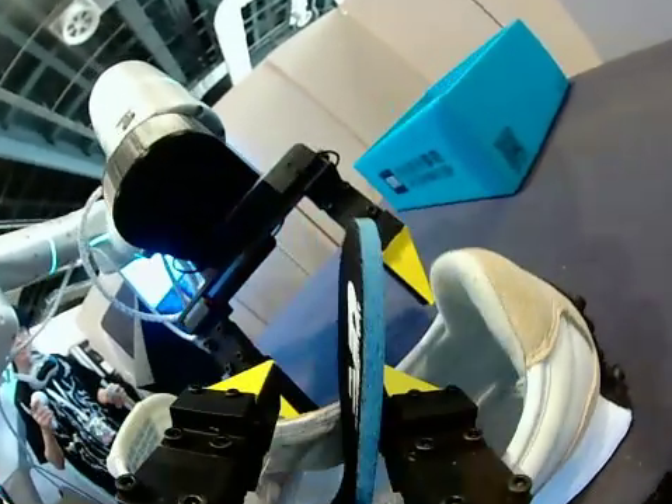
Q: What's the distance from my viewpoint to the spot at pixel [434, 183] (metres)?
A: 0.426 m
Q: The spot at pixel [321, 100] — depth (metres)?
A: 1.867 m
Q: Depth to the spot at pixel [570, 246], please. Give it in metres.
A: 0.182 m
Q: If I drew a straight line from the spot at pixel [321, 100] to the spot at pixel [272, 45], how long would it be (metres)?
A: 4.662 m
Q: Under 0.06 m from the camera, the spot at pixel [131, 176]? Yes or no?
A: no
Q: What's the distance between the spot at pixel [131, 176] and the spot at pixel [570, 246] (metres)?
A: 0.286 m
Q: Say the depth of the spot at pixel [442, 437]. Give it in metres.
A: 0.068 m
